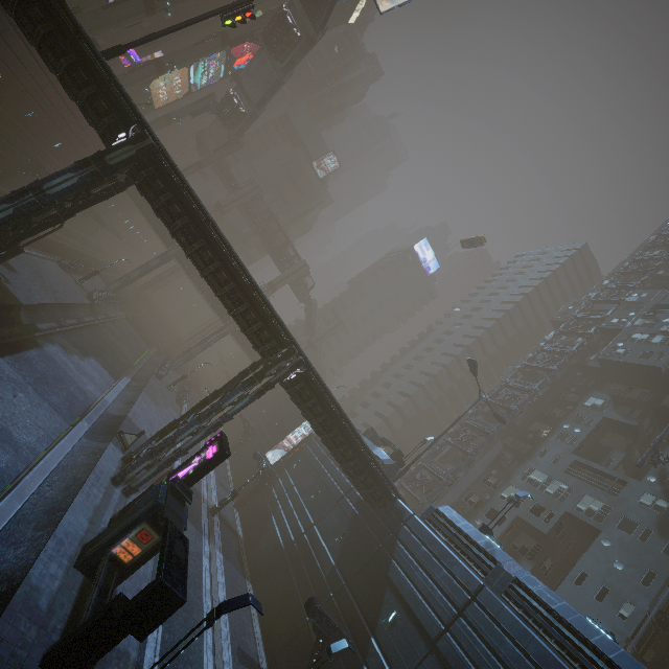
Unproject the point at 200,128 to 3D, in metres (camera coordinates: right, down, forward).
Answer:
(-31.30, -48.10, 77.94)

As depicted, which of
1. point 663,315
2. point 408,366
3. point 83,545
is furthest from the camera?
point 408,366

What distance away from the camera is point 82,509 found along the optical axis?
14.4 metres

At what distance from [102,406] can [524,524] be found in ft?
127

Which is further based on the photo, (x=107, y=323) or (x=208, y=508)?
(x=107, y=323)

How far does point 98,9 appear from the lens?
29.4 m

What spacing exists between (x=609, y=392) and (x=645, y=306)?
1298cm

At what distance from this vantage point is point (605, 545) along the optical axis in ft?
89.1

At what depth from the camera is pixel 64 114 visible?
31078 mm

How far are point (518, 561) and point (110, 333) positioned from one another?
160 ft

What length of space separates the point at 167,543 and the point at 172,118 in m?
60.3

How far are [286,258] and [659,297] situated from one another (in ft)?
190

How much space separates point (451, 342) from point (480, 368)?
746cm

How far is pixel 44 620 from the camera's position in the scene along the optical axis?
32.9ft

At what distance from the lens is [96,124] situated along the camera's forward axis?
53.2 ft

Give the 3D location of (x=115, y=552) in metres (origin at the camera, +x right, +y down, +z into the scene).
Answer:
(-8.31, 8.27, 12.69)

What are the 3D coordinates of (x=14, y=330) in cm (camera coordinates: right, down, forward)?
(-1899, -22, 1983)

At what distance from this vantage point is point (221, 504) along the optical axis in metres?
26.6

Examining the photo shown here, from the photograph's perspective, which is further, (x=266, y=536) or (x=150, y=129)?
(x=266, y=536)

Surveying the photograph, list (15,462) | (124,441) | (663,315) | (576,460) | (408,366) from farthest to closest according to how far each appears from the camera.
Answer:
(408,366)
(663,315)
(576,460)
(124,441)
(15,462)

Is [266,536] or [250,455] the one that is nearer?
[266,536]

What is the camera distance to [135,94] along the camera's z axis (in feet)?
170

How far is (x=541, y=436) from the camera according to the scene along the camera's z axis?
128 feet
